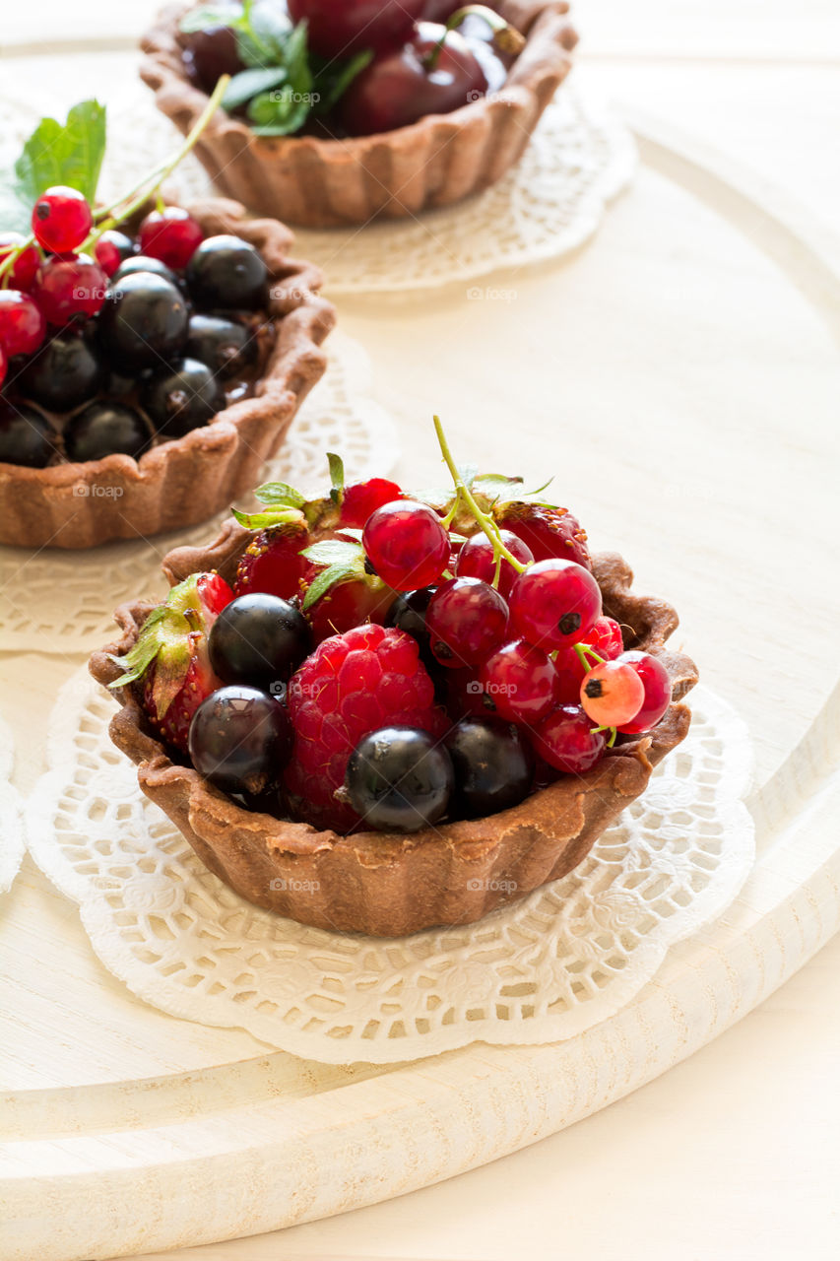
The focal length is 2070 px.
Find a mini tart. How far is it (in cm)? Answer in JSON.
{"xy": [403, 860], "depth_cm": 28.5}
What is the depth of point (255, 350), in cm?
38.5
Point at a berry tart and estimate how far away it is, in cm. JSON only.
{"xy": [394, 700], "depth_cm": 29.2}
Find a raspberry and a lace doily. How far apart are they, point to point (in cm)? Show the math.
Raspberry: at (351, 714), depth ~ 29.3 cm
Lace doily: at (391, 977), depth ~ 29.9 cm
Difference in the image plane ~ 3.9 cm
Depth difference = 29.9 - 29.3 = 0.6 cm
Straight-line distance = sqrt(difference in the image plane**2 + depth difference**2) = sqrt(3.9**2 + 0.6**2) = 3.9 cm
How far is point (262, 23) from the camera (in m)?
0.437
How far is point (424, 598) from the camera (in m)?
0.304
